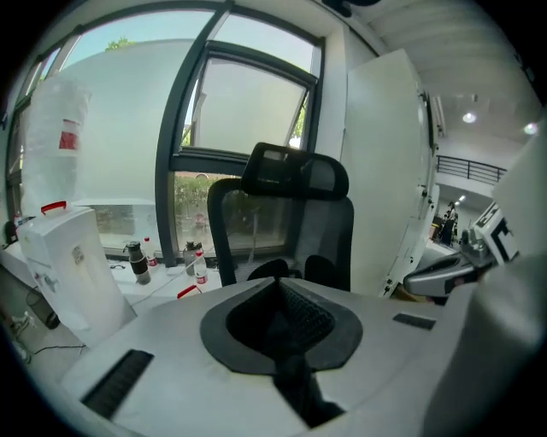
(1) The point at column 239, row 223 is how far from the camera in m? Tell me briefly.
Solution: The point at column 239, row 223 sits about 0.344 metres away.
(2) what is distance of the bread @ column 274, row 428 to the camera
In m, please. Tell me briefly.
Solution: I can't see the bread here.
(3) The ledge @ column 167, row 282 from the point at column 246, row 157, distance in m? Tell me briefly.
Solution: Around 0.872 metres.
